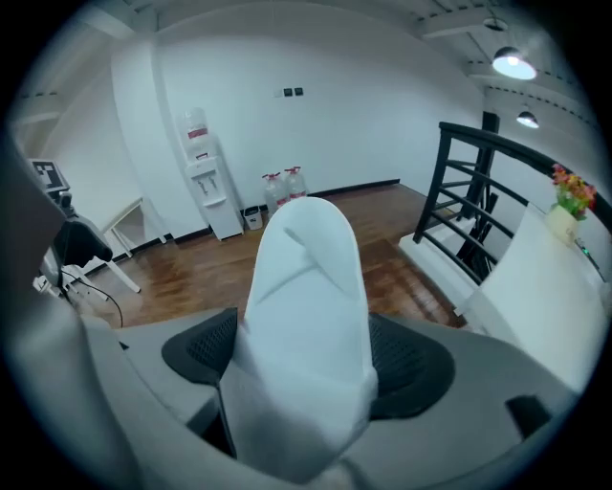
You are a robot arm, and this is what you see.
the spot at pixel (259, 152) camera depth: 1.55 metres
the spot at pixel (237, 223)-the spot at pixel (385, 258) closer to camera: the spot at pixel (385, 258)
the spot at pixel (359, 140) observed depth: 1.76 metres
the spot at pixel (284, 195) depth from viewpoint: 1.67 metres
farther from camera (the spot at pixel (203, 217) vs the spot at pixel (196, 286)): the spot at pixel (203, 217)
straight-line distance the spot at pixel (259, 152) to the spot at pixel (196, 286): 1.61 metres
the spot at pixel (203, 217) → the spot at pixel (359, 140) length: 2.36 metres
